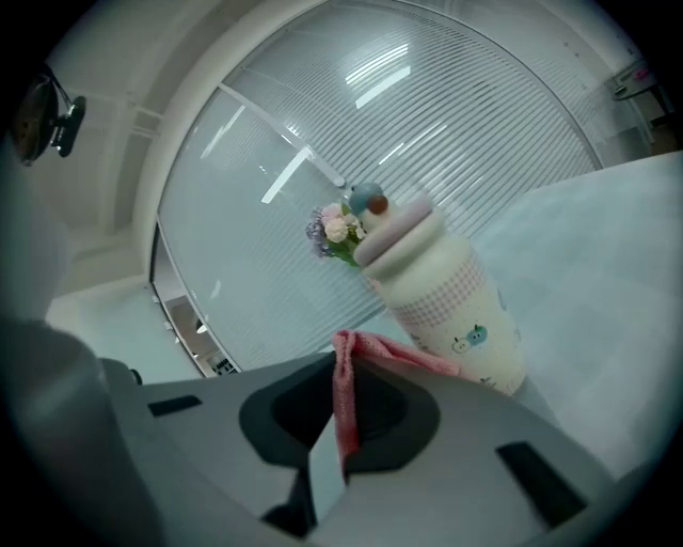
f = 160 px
(1) Point to a pink cloth, then give the depth in meters.
Solution: [345, 374], 0.090 meters
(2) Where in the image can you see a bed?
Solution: I can't tell, because I don't see any bed.
